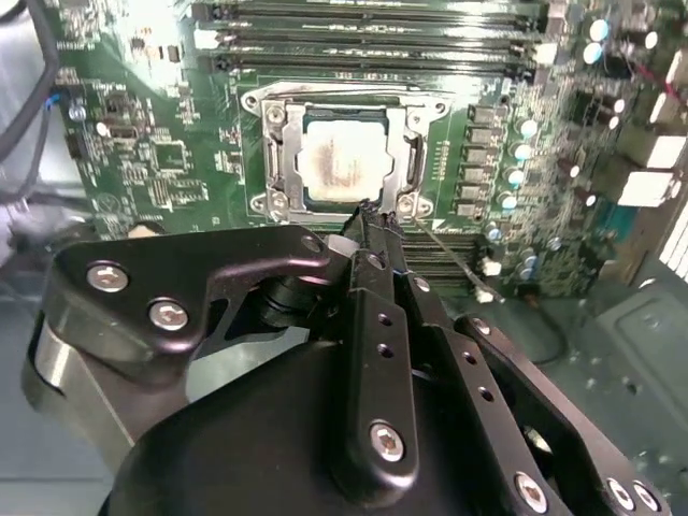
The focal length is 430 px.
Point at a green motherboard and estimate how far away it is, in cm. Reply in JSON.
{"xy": [474, 117], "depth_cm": 21.0}
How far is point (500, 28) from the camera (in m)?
0.192
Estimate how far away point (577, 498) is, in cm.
7.9
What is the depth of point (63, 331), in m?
0.066
